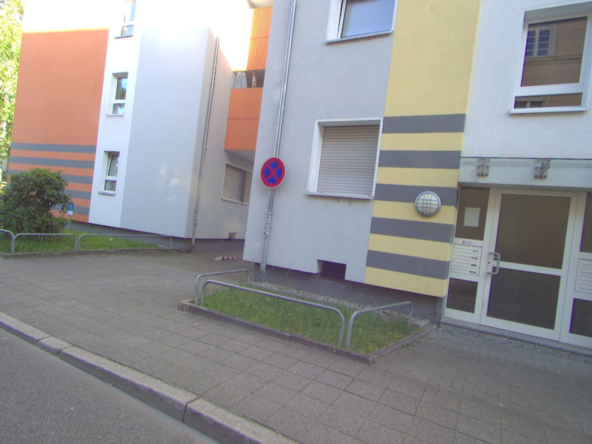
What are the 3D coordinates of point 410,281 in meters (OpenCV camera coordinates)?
(1.86, 0.93, 6.04)

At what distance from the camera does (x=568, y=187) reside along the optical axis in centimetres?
528

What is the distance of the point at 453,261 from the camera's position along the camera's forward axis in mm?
6195

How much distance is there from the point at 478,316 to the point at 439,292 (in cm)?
78

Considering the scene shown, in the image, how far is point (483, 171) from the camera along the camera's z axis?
5668mm

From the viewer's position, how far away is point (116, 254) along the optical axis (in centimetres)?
974

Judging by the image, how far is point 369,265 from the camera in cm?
635

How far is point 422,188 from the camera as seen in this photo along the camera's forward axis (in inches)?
237

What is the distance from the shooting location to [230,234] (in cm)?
1472

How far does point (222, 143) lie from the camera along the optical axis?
13035 mm

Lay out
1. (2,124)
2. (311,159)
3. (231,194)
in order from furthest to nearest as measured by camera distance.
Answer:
(2,124)
(231,194)
(311,159)

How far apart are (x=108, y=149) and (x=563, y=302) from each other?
45.1 feet

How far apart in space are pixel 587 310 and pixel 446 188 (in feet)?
8.25

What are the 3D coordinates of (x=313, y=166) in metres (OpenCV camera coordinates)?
(0.31, -1.01, 6.98)

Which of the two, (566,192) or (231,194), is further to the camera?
(231,194)

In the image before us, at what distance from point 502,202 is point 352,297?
282 centimetres

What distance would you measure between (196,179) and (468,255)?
8589mm

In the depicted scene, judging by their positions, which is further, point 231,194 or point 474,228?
point 231,194

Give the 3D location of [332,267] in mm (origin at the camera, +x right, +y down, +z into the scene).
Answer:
(694, 833, 6978)

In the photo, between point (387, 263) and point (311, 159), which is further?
point (311, 159)

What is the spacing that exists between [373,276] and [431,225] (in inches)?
48.3

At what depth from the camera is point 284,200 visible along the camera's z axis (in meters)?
7.17

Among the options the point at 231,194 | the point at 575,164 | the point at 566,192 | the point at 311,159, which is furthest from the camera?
the point at 231,194
